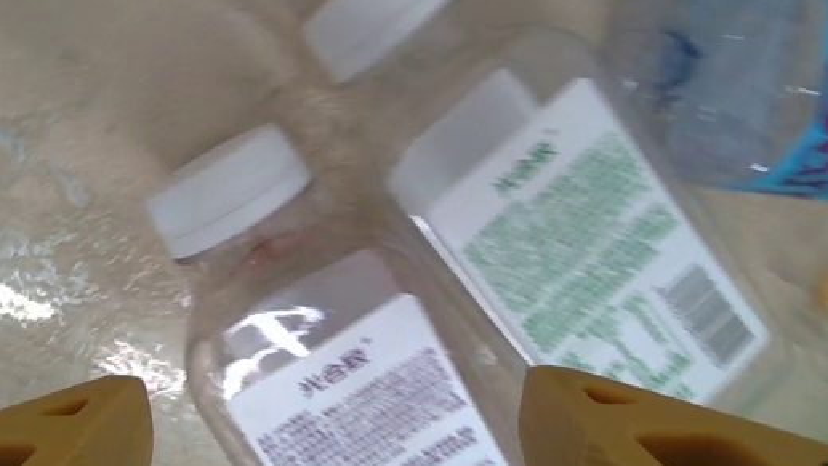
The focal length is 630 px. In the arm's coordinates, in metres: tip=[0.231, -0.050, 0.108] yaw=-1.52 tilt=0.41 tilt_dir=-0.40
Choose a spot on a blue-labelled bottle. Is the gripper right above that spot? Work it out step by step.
Blue-labelled bottle: at (748, 95)
Spot straight below the gripper: (284, 292)
Error right in the image ~ 0.116 m
Error up in the image ~ 0.048 m
Image right, in the arm's axes = (cos(yaw), sin(yaw)) = (cos(-1.52), sin(-1.52)) = (0.051, -0.999)
Image up, in the arm's axes = (-sin(yaw), cos(yaw)) = (0.999, 0.051)
Move = error right * image right + error up * image up = 0.116 * (0.051, -0.999) + 0.048 * (0.999, 0.051) = (0.054, -0.113) m
New position = tip + move = (0.231, -0.050) + (0.054, -0.113) = (0.285, -0.163) m
Distance to move = sqrt(0.054**2 + (-0.113)**2) = 0.125 m
Lined up (within 0.02 m)? 0.125 >= 0.02, so no
